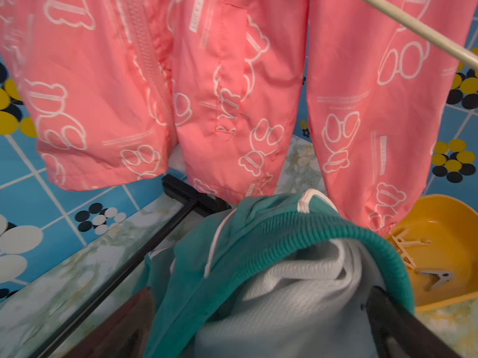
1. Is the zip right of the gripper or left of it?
left
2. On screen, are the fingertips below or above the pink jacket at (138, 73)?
below
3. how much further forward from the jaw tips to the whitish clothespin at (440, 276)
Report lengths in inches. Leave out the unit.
7.7
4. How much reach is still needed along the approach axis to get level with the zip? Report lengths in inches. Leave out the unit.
6.5
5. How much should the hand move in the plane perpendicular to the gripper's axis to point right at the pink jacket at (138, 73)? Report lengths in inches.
4.4 to the left, 3.0 up
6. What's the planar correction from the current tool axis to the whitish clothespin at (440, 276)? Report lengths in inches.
12.4 to the right, 8.8 down
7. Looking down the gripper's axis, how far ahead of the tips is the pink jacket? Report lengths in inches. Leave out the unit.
6.5
